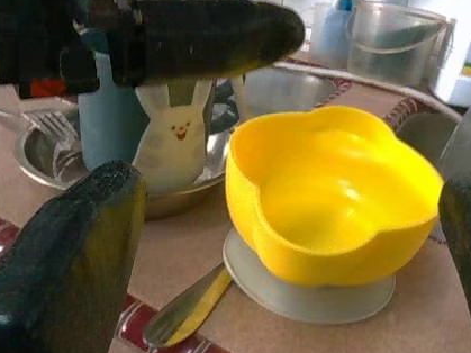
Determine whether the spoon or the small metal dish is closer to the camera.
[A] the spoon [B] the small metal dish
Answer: [A] the spoon
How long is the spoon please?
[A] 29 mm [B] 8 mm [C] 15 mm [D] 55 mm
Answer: [D] 55 mm
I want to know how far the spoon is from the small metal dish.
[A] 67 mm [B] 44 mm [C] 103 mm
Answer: [A] 67 mm
